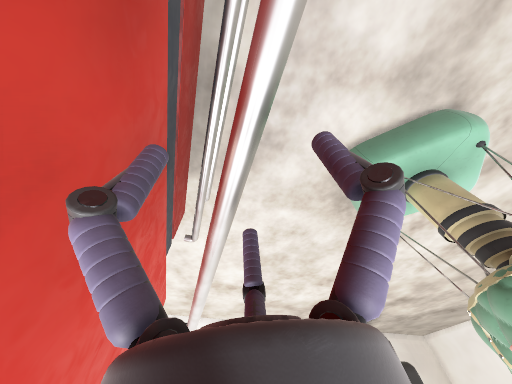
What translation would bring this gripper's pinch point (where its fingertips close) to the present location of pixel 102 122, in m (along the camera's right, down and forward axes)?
(-0.095, -0.041, -0.008)

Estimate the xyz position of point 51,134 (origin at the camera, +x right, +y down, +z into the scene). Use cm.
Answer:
(-10.1, -2.8, 8.9)

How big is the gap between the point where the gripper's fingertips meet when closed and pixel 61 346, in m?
0.181

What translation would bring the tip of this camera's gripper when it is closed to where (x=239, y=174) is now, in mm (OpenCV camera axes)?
(-4, -7, 7)

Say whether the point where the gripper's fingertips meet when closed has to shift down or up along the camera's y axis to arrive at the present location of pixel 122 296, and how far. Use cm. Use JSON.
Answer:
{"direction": "down", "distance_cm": 3.6}

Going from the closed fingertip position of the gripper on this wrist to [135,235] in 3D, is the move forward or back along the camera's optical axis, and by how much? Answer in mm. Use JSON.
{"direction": "forward", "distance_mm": 90}

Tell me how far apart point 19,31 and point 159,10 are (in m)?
0.134

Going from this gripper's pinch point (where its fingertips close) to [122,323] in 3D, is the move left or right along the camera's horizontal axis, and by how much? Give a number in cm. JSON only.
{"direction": "left", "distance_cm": 2.7}

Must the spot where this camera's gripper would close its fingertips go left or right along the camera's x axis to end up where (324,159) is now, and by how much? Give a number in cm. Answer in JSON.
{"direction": "right", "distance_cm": 4.4}

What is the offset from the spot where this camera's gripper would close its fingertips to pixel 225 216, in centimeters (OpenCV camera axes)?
(-2.0, 2.9, 3.5)

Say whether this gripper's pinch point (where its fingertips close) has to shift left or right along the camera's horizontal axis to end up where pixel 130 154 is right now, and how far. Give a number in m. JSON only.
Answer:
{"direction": "left", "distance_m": 0.107}

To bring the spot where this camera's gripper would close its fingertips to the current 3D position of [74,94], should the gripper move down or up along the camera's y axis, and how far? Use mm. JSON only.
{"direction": "up", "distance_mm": 46}

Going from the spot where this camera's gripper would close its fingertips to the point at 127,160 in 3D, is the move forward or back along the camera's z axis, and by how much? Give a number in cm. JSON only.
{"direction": "forward", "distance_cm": 3.3}

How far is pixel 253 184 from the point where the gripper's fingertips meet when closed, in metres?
0.915

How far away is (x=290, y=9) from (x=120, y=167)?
0.163 m

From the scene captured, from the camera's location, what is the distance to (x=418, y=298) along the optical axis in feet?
6.913

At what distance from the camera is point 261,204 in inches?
44.95

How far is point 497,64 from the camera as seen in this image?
2.315 ft

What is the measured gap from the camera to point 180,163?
56.4 cm
